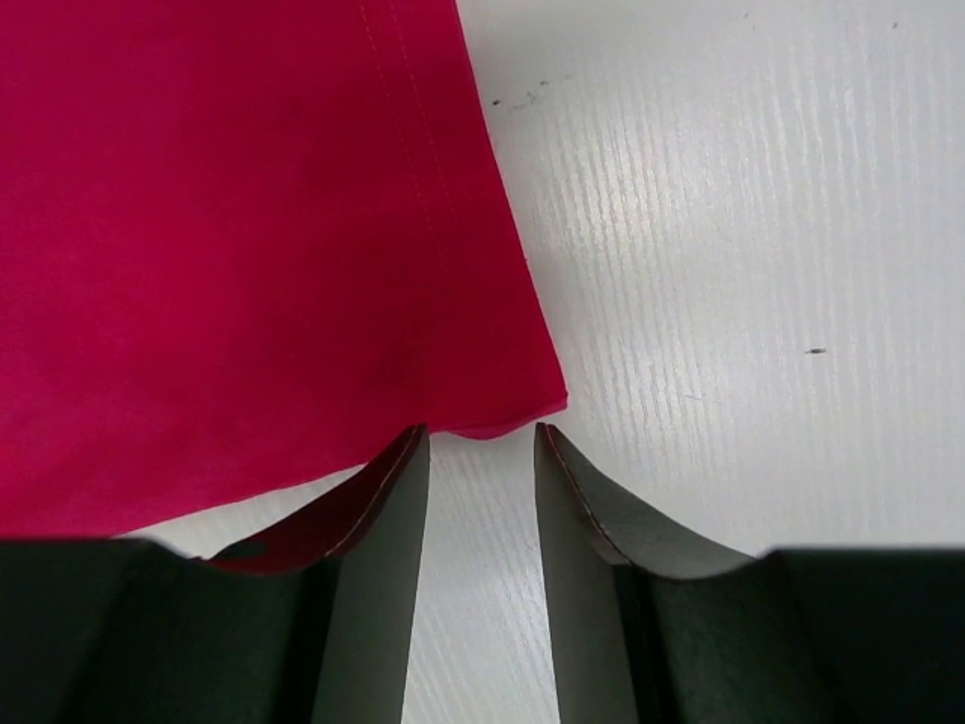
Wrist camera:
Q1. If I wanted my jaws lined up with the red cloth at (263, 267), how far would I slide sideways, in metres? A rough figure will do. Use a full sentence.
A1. The left-right offset of the red cloth at (263, 267) with respect to the end effector is 0.06 metres left.

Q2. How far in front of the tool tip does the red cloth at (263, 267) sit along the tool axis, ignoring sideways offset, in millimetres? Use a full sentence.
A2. Looking down the gripper's axis, the fingertips are behind the red cloth at (263, 267) by 37 millimetres.

